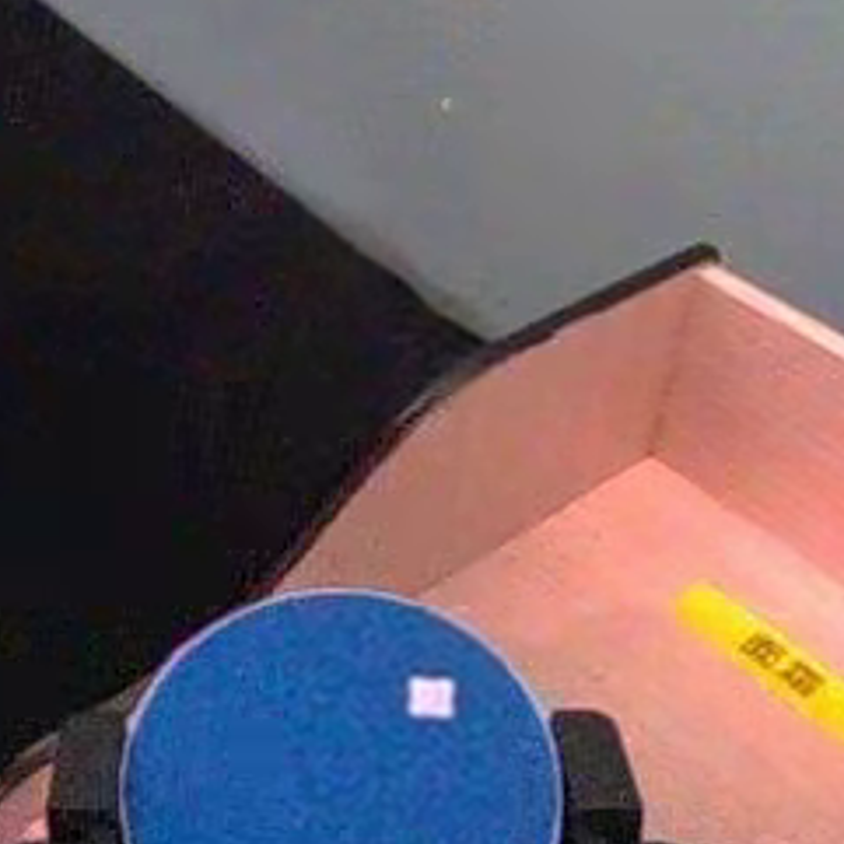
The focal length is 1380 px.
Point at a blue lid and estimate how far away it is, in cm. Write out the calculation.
Position in the image: (341, 789)
Endpoints: (124, 796), (558, 796)
Span in the image = 558 − 124 = 434 px
True span ≈ 4.5 cm
Depth = focal length × true span / span in the image = 1380 × 4.5 / 434 = 14.3 cm
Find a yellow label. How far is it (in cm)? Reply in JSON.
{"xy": [723, 621], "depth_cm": 28.9}
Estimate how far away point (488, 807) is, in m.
0.143
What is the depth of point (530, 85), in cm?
45.7
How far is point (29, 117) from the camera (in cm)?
65.2
